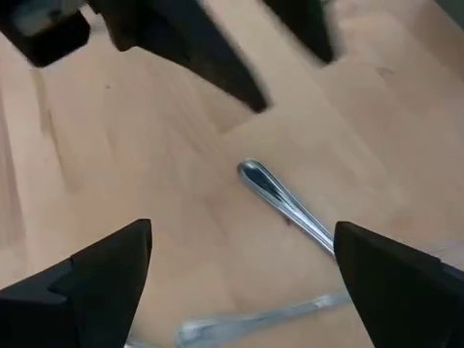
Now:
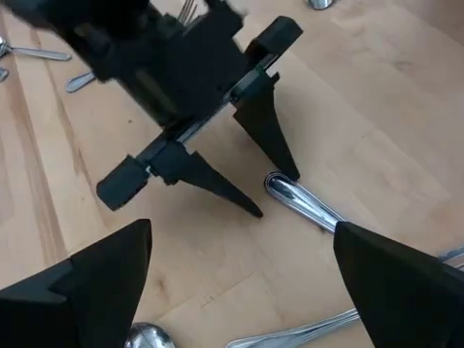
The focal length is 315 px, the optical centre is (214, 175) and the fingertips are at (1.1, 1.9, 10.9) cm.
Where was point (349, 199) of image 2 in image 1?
[317, 195]
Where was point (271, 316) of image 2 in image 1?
[225, 300]
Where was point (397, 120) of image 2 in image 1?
[372, 124]
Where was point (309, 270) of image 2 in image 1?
[271, 260]
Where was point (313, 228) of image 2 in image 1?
[278, 219]
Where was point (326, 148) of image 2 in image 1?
[302, 142]
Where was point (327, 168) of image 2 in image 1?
[300, 162]
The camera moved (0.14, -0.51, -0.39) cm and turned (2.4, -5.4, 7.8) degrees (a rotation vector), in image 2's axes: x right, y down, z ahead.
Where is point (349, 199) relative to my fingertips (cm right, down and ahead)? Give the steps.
In image 1: (317, 195)
Lens distortion: small
With the camera's turn undone = (317, 195) rotated by (-2.4, 5.4, -7.8) degrees = (354, 192)
Parallax in y = 192 - 199 = -7 px, too small to triangulate
Estimated depth ≈ 22.7 cm
Right of the camera = (x - centre x) × depth / focal length = (349 - 214) × 22.7 / 315 = 9.7 cm
Down from the camera = (y - centre y) × depth / focal length = (199 - 175) × 22.7 / 315 = 1.7 cm
Offset = (right, down, depth) - fingertips = (9.7, 1.7, 22.7) - (1.1, 1.9, 10.9) = (8.6, -0.2, 11.8) cm
Would closing now pinch that exact spot? no
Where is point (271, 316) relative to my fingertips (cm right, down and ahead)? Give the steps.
In image 1: (225, 300)
Lens distortion: small
With the camera's turn undone = (225, 300) rotated by (-2.4, 5.4, -7.8) degrees = (274, 312)
Parallax in y = 312 - 316 = -4 px, too small to triangulate
Estimated depth ≈ 21.4 cm
Right of the camera = (x - centre x) × depth / focal length = (271 - 214) × 21.4 / 315 = 3.9 cm
Down from the camera = (y - centre y) × depth / focal length = (316 - 175) × 21.4 / 315 = 9.6 cm
Offset = (right, down, depth) - fingertips = (3.9, 9.6, 21.4) - (1.1, 1.9, 10.9) = (2.8, 7.7, 10.5) cm
Would closing now pinch that exact spot? no
